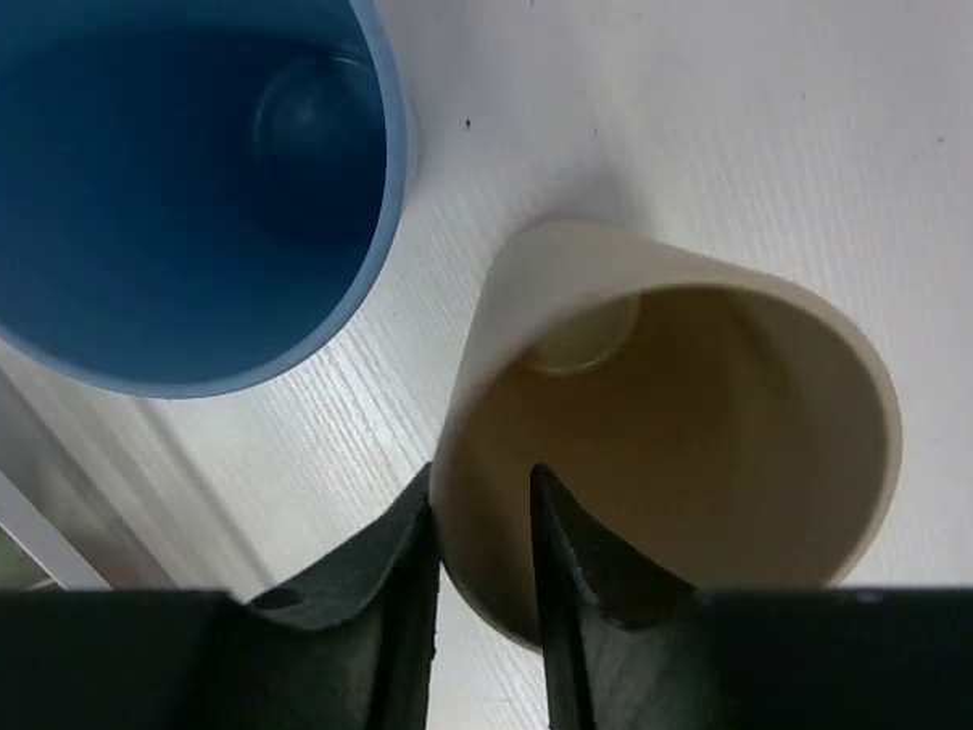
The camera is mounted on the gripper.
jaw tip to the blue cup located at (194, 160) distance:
12.7cm
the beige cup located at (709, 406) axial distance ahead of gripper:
2.7cm
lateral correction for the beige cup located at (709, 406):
right
